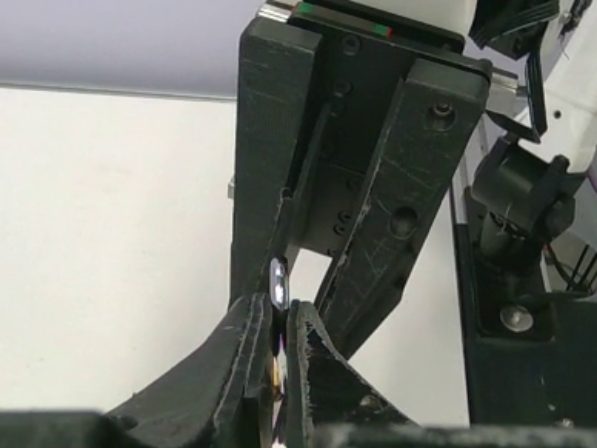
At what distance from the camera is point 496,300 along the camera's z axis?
1.904 feet

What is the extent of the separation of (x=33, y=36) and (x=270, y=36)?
30.62 inches

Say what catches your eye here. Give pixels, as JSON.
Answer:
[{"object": "shackle", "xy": [279, 280]}]

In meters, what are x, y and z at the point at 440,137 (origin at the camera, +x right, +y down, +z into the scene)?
(0.040, -0.024, 0.169)

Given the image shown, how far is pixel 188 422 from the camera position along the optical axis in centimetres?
7.4

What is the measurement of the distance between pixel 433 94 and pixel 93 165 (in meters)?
0.618

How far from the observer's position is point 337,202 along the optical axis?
0.196 m

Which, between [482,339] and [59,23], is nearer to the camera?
[482,339]

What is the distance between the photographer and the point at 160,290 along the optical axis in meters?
0.588

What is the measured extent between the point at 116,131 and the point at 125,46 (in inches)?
5.66

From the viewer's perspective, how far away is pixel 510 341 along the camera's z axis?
554 millimetres

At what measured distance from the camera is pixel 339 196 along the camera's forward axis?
7.68 inches

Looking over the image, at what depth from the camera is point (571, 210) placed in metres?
0.522

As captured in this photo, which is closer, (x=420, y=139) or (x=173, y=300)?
(x=420, y=139)

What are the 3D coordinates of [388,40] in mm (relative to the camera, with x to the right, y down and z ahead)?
(25, -51, 168)

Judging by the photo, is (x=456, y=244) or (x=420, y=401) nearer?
(x=420, y=401)

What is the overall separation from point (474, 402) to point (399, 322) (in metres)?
0.100

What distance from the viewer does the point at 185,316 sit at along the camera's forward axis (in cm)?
56.9
